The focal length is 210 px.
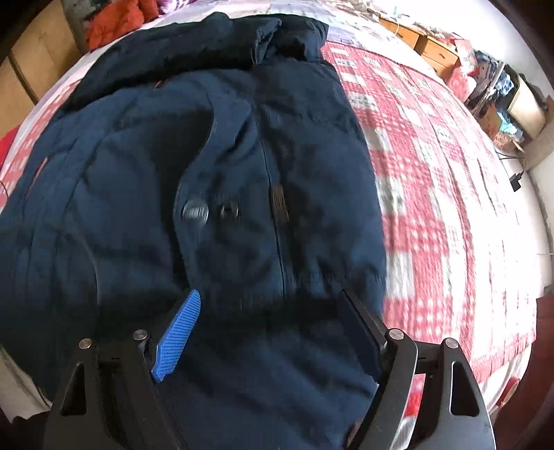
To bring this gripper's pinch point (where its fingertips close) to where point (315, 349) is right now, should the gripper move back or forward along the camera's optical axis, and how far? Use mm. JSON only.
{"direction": "back", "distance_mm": 26}

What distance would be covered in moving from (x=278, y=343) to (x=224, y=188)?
10.1cm

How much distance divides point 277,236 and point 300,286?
3.2cm

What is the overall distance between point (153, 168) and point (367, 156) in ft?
0.562

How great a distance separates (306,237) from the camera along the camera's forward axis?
12.5cm

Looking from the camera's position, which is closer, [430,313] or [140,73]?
[430,313]

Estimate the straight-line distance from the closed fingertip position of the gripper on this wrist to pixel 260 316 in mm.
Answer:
21

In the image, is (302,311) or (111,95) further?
(111,95)

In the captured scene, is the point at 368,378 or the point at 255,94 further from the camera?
the point at 255,94

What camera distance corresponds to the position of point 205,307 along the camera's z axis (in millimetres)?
112

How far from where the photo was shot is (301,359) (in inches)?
3.97

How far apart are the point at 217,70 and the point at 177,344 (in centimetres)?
28.6

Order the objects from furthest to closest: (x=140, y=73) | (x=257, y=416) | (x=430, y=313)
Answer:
(x=140, y=73) → (x=430, y=313) → (x=257, y=416)

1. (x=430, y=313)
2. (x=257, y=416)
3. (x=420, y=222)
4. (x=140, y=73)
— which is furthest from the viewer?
(x=140, y=73)

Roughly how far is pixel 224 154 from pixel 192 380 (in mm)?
148

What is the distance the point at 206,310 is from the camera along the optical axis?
4.41 inches

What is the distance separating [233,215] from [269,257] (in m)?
0.035

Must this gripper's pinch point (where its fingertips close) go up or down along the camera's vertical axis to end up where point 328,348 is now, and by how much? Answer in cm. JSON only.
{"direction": "down", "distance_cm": 2.7}

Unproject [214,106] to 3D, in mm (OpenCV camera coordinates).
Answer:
(-51, -118, 167)

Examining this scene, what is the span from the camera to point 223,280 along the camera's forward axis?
11.8 centimetres

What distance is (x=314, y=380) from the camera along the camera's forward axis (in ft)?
0.310

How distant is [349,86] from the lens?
0.779 ft

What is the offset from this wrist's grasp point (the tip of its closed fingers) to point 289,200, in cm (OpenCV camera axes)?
(1.1, -5.7, 0.4)

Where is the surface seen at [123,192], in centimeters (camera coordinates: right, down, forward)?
(-11.4, -3.2, 13.5)

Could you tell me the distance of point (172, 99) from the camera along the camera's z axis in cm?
17.9

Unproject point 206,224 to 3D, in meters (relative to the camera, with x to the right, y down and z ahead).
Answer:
(-0.040, -0.006, 0.130)

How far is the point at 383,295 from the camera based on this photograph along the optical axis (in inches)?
4.60
